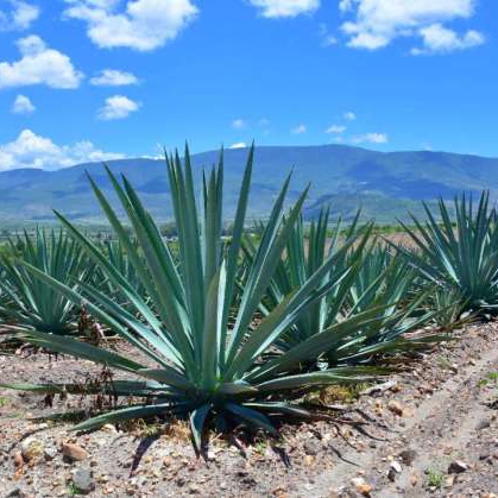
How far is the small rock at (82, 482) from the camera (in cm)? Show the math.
Edges: (82, 467), (82, 494)
Physical size ≈ 13.0 cm
Apparent size = 494 − 467 = 27 px
Focal length ≈ 640 px
Depth = focal length × physical size ÷ apparent size = 640 × 13.0 ÷ 27 = 308.1 cm
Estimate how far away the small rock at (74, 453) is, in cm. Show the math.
Edges: (60, 451), (88, 454)
Physical size ≈ 14.4 cm
Apparent size = √((88 − 60)² + (454 − 451)²) = 28 px
Depth = focal length × physical size ÷ apparent size = 640 × 14.4 ÷ 28 = 329.1 cm
